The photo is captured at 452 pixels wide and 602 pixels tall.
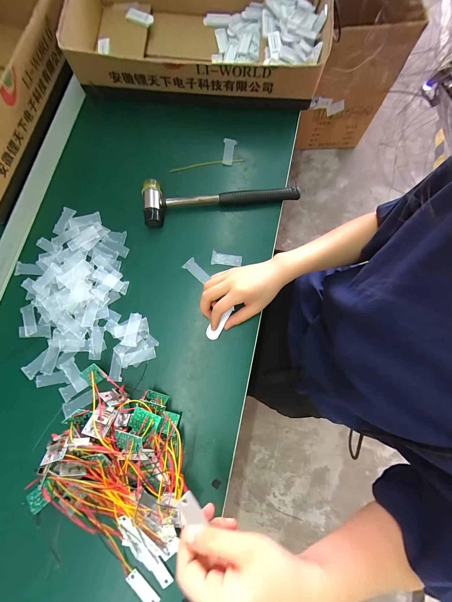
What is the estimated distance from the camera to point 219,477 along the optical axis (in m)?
0.32

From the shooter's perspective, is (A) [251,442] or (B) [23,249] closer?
(B) [23,249]

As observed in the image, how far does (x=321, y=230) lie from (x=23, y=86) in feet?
3.84

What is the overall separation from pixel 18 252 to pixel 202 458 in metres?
0.43

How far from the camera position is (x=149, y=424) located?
0.984 feet

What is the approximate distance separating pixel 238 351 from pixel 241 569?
21.2 centimetres

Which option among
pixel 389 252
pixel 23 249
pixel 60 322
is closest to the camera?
pixel 389 252

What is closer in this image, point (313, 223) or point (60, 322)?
point (60, 322)

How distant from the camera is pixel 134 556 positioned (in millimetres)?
299

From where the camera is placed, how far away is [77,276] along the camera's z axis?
0.36 metres

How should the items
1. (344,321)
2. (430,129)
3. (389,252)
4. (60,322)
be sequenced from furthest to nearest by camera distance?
(430,129)
(60,322)
(344,321)
(389,252)

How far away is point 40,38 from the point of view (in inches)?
15.37

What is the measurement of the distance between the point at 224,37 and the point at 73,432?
0.72m

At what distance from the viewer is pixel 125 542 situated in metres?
0.30

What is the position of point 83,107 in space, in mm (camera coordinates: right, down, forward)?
(-265, -359, 447)

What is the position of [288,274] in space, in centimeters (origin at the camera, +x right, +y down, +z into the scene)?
(9.1, -3.8, 34.9)

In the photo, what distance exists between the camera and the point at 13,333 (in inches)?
14.25

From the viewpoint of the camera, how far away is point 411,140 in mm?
1218

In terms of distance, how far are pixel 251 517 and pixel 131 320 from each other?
1.04 meters

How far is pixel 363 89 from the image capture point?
1020mm

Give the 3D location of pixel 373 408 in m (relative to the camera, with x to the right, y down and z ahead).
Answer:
(0.183, 0.134, 0.299)

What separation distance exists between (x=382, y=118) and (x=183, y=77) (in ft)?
4.10

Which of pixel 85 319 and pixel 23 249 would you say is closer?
pixel 85 319
